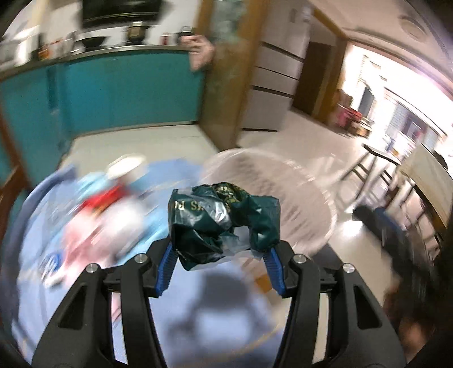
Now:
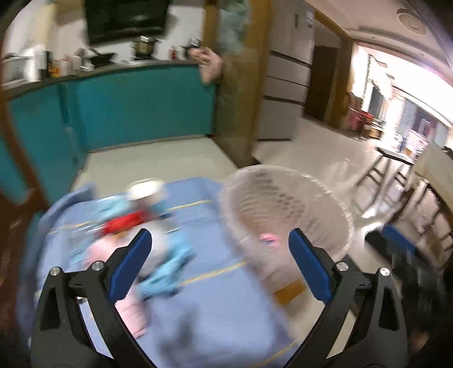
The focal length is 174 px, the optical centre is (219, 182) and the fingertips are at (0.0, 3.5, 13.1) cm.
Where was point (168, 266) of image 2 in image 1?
[144, 244]
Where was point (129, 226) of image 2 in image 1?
[106, 204]
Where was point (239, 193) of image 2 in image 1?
[220, 175]
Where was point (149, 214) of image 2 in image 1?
[127, 191]
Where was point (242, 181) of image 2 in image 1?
[223, 163]
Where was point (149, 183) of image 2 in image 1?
[130, 160]
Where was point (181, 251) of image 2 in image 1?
[158, 229]
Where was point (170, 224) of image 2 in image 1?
[148, 203]
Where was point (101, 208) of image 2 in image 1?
[81, 188]
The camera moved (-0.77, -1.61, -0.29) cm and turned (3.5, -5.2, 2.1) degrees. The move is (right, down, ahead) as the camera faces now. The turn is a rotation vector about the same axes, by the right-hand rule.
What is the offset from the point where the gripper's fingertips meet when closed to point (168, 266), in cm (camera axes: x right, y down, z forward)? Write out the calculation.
Match in image 1: (144, 244)
Lens distortion: too large to triangulate
Estimated depth: about 21.1 cm
Right of the camera: about -7.0 cm
Down from the camera: about 11.5 cm
Offset = (right, down, depth) - fingertips = (-7.0, 11.5, 21.1) - (0.0, 3.5, 13.1) = (-7.0, 8.0, 8.0) cm
If I closed now, would that point be between the fingertips? no
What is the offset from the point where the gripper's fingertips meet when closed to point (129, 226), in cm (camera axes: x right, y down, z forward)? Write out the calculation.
Match in image 1: (106, 204)
Lens distortion: too large to triangulate
Estimated depth: about 22.3 cm
Right of the camera: about -13.1 cm
Down from the camera: about 6.4 cm
Offset = (right, down, depth) - fingertips = (-13.1, 6.4, 22.3) - (0.0, 3.5, 13.1) = (-13.1, 2.9, 9.2) cm
If I closed now, would that point be between the fingertips? no
